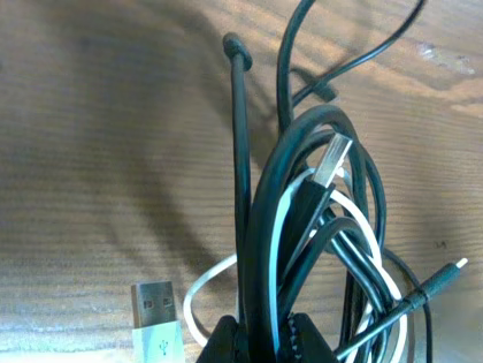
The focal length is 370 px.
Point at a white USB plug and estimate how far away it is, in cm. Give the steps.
Location: (156, 332)
Opposite edges: (134, 347), (182, 341)
Size in the image = sqrt((182 - 134)^2 + (347 - 341)^2) = 48 px
Physical size: about 2.4 cm
Distance = focal length * physical size / size in the image = 370 * 2.4 / 48 = 18.5 cm
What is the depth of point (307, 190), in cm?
9.5
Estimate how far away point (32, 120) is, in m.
0.166
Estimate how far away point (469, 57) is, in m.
0.365
